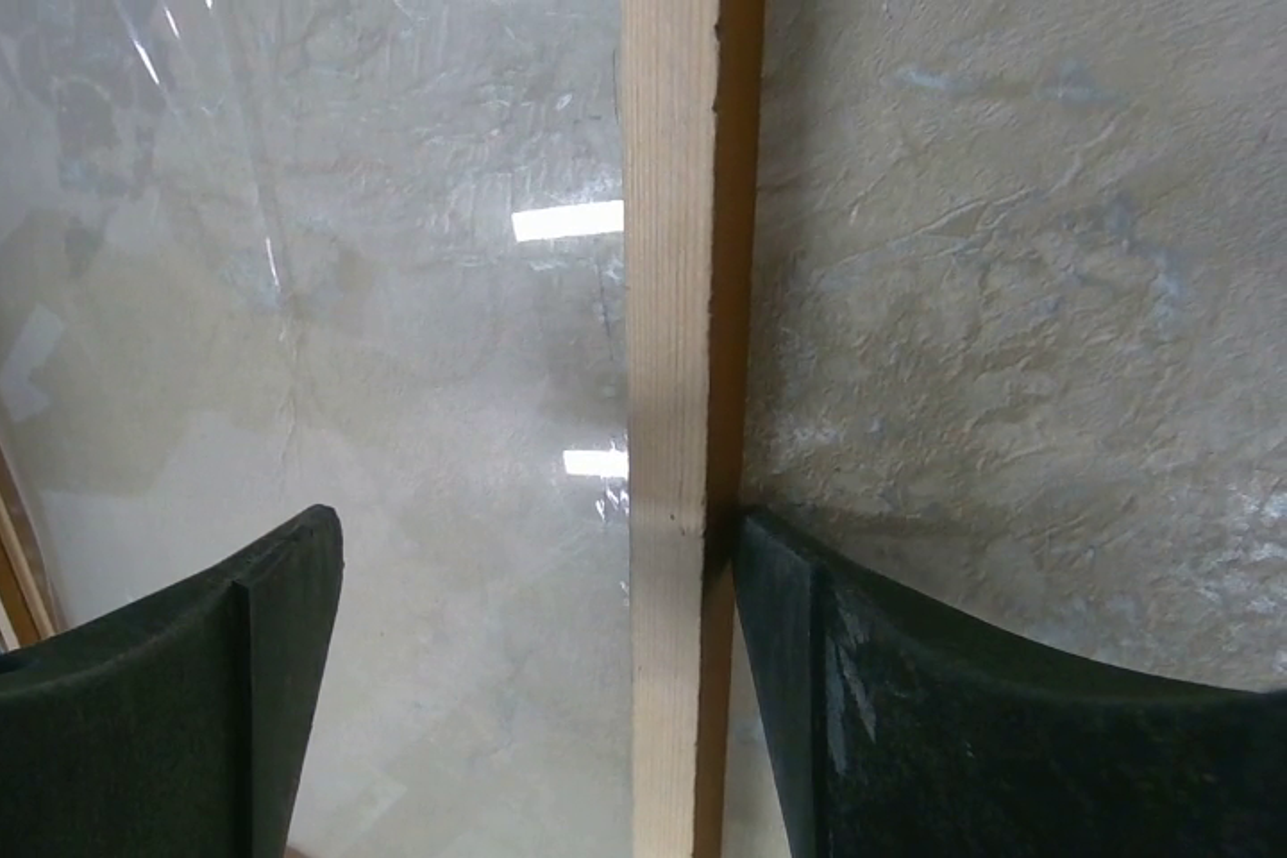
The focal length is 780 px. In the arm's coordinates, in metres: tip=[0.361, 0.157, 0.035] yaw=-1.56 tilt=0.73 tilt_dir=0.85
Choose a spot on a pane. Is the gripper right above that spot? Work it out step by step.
Pane: at (274, 322)
Where the gripper would land: (594, 476)
Error right in the image ~ -0.094 m
Error up in the image ~ 0.021 m
Image right, in the arm's axes = (cos(yaw), sin(yaw)) = (cos(-1.56), sin(-1.56)) = (0.011, -1.000)
Image up, in the arm's axes = (-sin(yaw), cos(yaw)) = (1.000, 0.011)
Move = error right * image right + error up * image up = -0.094 * (0.011, -1.000) + 0.021 * (1.000, 0.011) = (0.020, 0.094) m
Goal = tip + move = (0.361, 0.157) + (0.020, 0.094) = (0.381, 0.251) m
Length of the move = sqrt(0.020**2 + 0.094**2) = 0.096 m
Lined up (within 0.02 m)? 0.096 >= 0.02, so no
